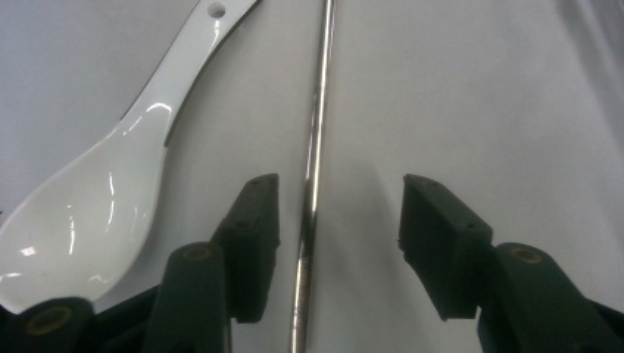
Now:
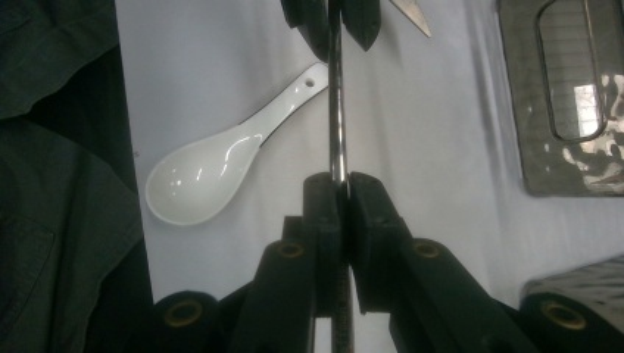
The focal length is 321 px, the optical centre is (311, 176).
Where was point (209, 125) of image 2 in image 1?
[87, 138]
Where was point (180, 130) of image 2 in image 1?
[46, 159]
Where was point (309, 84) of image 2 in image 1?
[218, 14]
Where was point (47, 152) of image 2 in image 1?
out of view
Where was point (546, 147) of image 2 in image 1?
out of view
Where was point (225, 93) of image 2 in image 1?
[95, 79]
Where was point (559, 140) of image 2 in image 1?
out of view
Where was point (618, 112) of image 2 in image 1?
out of view
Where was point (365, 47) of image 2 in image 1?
moved
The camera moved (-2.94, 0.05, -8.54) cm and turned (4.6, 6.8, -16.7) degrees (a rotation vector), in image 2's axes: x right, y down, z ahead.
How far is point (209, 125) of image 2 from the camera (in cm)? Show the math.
In image 1: (87, 138)
Lens distortion: small
With the camera's turn undone = (87, 138) rotated by (-4.6, -6.8, 16.7) degrees = (49, 88)
Shift in x = 49 - 209 = -160 px
Pixels from centre = 49 - 311 = -262 px
Depth = (focal length * move right - pixels from centre * move ahead) / shift = (321 * (-2.94) - (-262) * (-8.54)) / (-160) = (-943.74 - 2237.48) / (-160) = -3181.22 / (-160) = 19.9 cm
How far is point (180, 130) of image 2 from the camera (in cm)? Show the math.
In image 1: (46, 159)
Lens distortion: small
With the camera's turn undone = (46, 159) rotated by (-4.6, -6.8, 16.7) degrees = (-6, 95)
Shift in x = -6 - 180 = -186 px
Pixels from centre = -6 - 311 = -317 px
Depth = (focal length * move right - pixels from centre * move ahead) / shift = (321 * (-2.94) - (-317) * (-8.54)) / (-186) = (-943.74 - 2707.18) / (-186) = -3650.92 / (-186) = 19.6 cm
